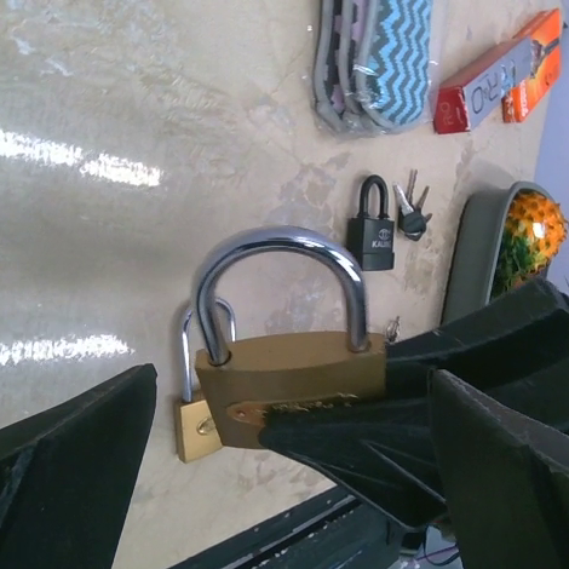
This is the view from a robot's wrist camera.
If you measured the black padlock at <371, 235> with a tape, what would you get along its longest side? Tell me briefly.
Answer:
Somewhere around 3.4 inches.
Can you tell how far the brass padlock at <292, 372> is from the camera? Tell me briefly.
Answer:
6.4 inches.
